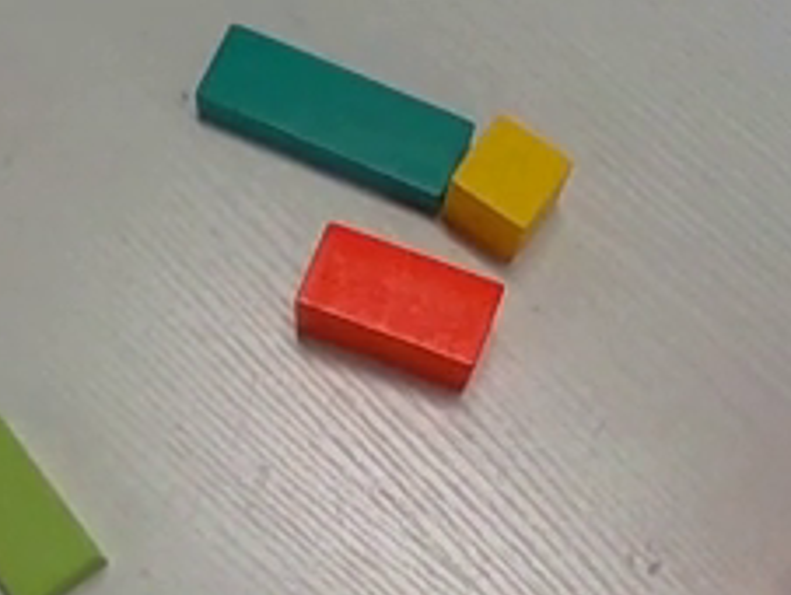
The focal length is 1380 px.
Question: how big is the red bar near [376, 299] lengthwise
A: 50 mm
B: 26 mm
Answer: A

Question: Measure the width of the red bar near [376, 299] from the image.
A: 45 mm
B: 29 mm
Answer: B

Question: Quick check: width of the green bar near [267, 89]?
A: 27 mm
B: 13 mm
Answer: A

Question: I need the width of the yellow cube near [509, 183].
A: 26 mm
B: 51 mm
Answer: A

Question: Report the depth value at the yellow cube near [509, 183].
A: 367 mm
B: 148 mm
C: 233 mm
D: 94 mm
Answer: A

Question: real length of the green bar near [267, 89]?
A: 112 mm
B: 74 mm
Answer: B

